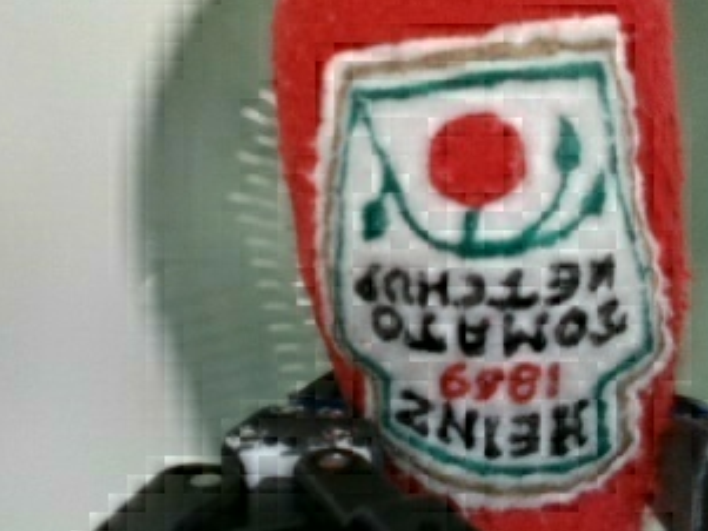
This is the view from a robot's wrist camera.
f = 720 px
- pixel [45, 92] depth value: 25.0 cm
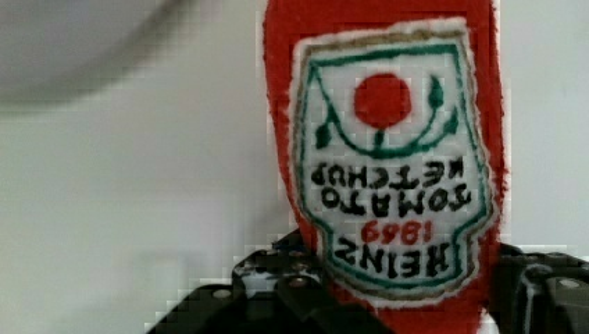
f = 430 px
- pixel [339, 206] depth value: 12.2 cm
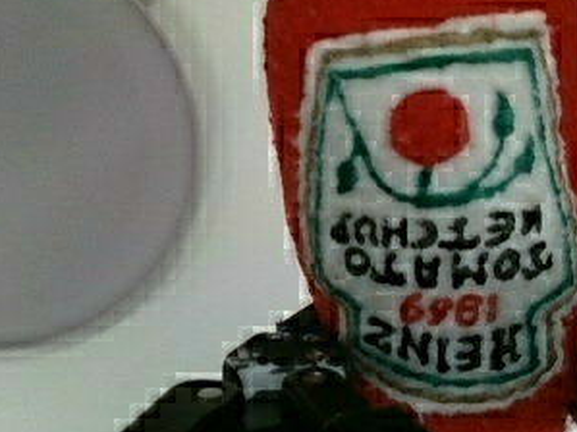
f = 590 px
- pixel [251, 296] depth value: 36.5 cm
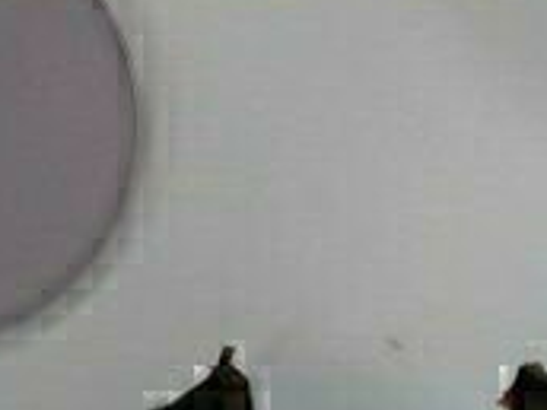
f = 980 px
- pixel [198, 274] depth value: 53.1 cm
